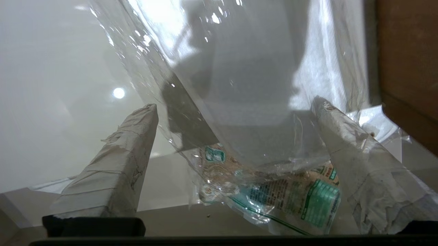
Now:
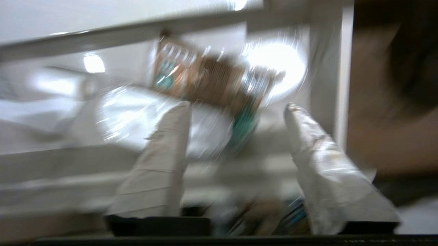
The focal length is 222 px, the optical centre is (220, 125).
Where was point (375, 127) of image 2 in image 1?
out of view
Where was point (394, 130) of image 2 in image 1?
out of view
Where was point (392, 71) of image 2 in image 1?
out of view
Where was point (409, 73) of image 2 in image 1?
out of view
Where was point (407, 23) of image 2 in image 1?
out of view
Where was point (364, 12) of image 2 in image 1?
out of view
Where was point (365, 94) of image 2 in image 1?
out of view
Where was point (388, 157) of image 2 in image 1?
out of view
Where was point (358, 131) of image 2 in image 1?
out of view
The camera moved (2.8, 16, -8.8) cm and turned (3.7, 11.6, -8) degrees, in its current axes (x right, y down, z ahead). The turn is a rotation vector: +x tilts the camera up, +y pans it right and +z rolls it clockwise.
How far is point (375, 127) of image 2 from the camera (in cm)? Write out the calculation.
In image 1: out of view, so can't triangulate
Estimated depth ≈ 93.5 cm
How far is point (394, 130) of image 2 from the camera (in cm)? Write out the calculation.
In image 1: out of view, so can't triangulate
Estimated depth ≈ 93.7 cm
